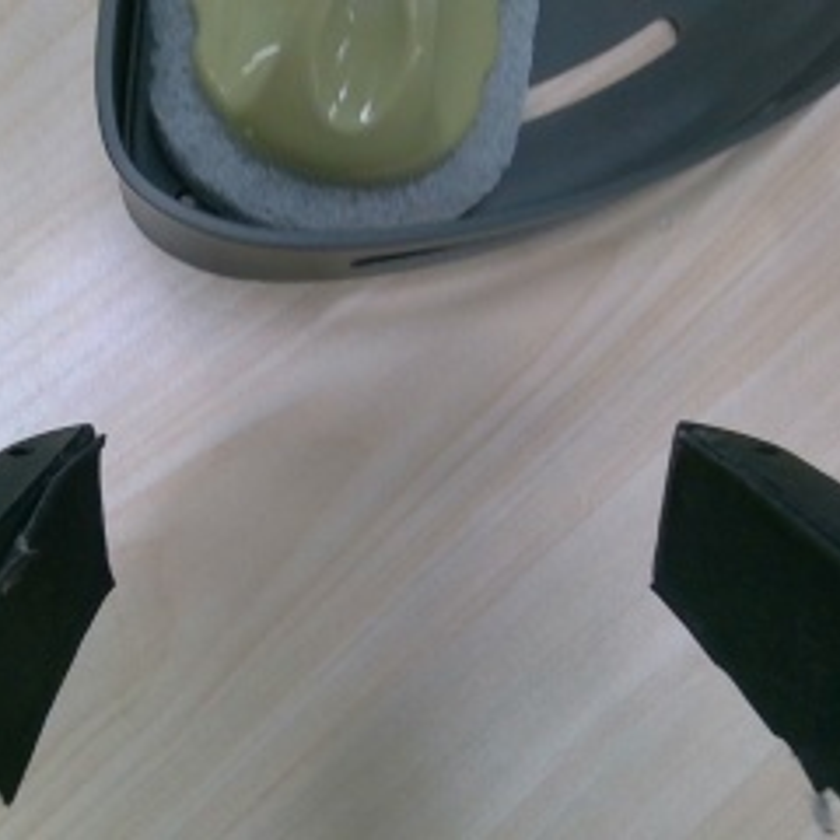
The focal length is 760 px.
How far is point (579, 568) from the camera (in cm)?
18.9
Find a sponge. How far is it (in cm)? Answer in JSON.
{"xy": [267, 176], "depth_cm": 14.9}
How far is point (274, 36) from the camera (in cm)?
13.6
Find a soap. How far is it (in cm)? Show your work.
Pixel: (355, 78)
Endpoints: (204, 92), (481, 92)
Apparent size = 481 - 204 = 277 px
Real size ~ 5.4 cm
Depth = focal length * real size / apparent size = 760 * 5.4 / 277 = 14.8 cm
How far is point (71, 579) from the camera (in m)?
0.09
